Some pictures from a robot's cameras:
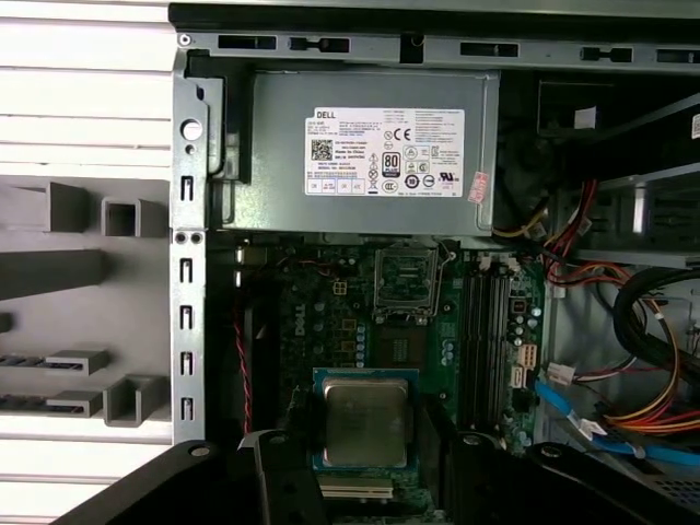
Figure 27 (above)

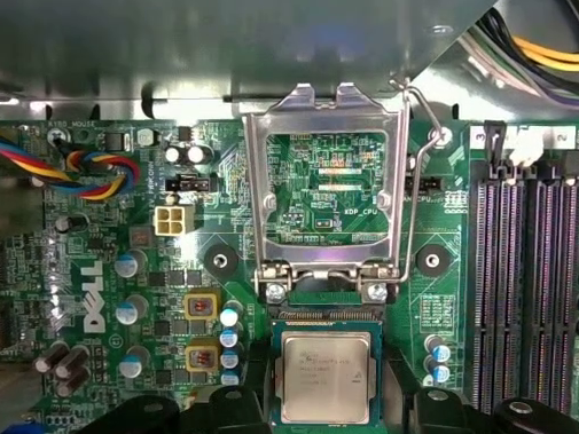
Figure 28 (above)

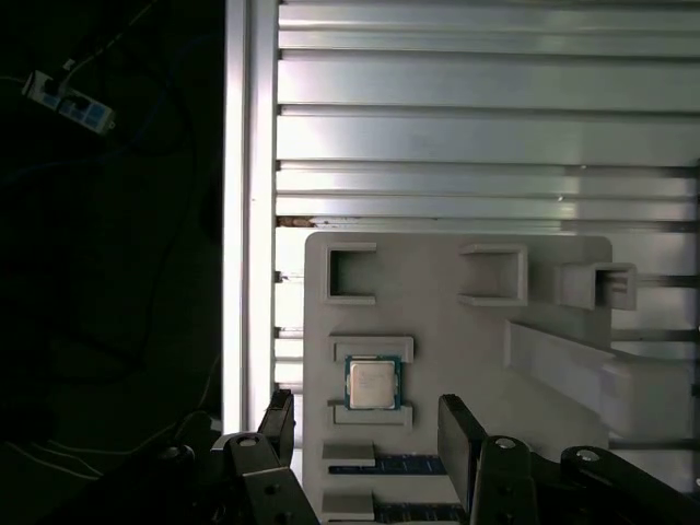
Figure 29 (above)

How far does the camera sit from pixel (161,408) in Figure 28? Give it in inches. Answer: Roughly 4.1 in
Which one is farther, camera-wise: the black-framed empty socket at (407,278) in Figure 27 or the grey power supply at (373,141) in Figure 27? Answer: The black-framed empty socket
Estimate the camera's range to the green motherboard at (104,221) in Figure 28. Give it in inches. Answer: Roughly 6.4 in
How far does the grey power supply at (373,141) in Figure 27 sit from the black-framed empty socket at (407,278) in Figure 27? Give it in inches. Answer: Roughly 6.5 in
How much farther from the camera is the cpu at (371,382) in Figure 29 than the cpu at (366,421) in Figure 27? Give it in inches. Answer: 5.4 in
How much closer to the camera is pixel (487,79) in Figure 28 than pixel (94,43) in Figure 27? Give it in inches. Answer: 7.9 in
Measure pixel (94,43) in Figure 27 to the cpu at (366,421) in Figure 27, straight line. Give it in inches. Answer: Roughly 15.3 in
